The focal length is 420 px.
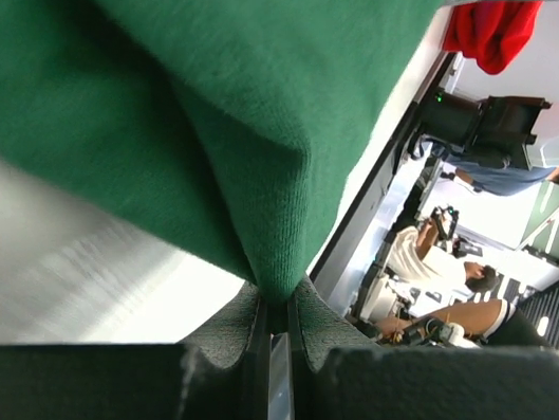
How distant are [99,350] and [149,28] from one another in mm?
61

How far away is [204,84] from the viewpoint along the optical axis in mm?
83

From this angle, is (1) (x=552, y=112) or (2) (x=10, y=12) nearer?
(2) (x=10, y=12)

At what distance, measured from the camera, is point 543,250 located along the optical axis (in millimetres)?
4235

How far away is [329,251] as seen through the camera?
425 millimetres

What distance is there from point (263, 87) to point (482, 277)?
3.38m

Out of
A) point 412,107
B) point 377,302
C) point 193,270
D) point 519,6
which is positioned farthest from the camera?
point 377,302

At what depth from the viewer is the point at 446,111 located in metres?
0.54

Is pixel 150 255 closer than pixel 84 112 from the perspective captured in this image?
No

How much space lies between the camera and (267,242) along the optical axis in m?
0.11

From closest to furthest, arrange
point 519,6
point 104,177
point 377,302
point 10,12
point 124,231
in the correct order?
point 10,12, point 104,177, point 124,231, point 519,6, point 377,302

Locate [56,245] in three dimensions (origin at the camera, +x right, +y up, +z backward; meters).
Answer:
(-0.051, -0.008, -0.095)

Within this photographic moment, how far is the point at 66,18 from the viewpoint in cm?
7.1

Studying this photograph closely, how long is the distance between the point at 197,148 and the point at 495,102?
0.54 m

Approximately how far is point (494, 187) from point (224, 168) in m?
2.26

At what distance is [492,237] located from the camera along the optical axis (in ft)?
12.97

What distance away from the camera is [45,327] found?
10.3cm

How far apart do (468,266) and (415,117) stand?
297.2 centimetres

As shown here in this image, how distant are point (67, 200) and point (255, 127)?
45 mm

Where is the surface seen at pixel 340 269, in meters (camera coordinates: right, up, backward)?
(0.079, -0.076, -0.530)

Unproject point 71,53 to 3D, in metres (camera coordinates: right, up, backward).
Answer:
(-0.037, 0.028, -0.074)

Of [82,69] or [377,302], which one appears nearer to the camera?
[82,69]

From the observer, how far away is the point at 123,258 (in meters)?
0.12
